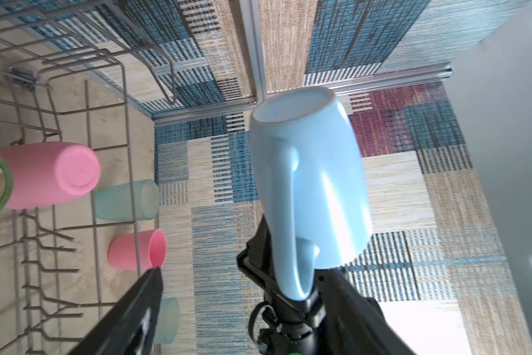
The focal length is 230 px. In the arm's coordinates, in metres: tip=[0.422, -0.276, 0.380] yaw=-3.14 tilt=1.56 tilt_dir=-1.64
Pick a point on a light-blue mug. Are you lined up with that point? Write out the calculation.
Light-blue mug: pixel (316, 177)
Going straight down, the gripper lands: left of the picture
Error right in the picture ~ 0.003 m
Error up in the picture ~ 0.057 m
Picture right, in the arm's axes = (cos(yaw), sin(yaw)) = (cos(-3.14), sin(-3.14)) = (-1.000, -0.002)
Picture up, in the arm's axes = (-sin(yaw), cos(yaw)) = (0.002, -1.000)
Move = error right * picture right + error up * picture up = 0.003 * (-1.000, -0.002) + 0.057 * (0.002, -1.000) = (-0.003, -0.057) m
Target = tip + move = (0.422, -0.276) + (-0.003, -0.057) = (0.419, -0.333) m
Distance to move = sqrt((-0.003)**2 + (-0.057)**2) = 0.057 m
Lined up (within 0.02 m)? 0.057 >= 0.02, so no
